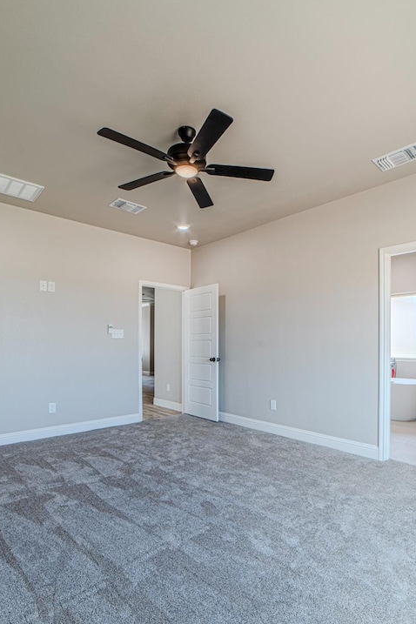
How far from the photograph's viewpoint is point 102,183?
3803 millimetres

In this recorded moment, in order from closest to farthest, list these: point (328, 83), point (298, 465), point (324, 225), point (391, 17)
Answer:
1. point (391, 17)
2. point (328, 83)
3. point (298, 465)
4. point (324, 225)

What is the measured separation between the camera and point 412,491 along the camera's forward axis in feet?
8.81

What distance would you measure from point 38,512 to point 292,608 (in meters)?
1.90

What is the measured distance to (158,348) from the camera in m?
7.07

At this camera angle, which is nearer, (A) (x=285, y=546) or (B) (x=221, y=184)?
(A) (x=285, y=546)

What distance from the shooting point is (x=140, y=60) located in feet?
7.34

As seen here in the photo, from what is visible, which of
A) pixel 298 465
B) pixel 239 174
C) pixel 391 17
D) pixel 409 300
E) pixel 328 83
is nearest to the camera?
pixel 391 17

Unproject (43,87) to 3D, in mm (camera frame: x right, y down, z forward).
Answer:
(-1051, -1432, 2482)

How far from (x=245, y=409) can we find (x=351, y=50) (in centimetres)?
417

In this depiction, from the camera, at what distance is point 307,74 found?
2.29 meters

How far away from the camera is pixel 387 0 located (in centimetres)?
183

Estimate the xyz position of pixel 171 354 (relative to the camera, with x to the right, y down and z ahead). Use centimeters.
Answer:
(-69, 86, 670)

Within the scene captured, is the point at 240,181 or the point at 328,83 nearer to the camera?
the point at 328,83

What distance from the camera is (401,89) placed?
237 cm

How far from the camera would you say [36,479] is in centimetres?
308

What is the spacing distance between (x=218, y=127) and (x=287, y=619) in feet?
8.62

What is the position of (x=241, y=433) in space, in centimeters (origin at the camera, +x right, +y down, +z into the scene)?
(47, 169, 459)

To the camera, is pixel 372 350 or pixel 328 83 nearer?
pixel 328 83

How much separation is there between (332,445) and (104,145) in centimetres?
382

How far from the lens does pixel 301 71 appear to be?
2.27 meters

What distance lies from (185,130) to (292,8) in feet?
3.53

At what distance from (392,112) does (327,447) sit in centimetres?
331
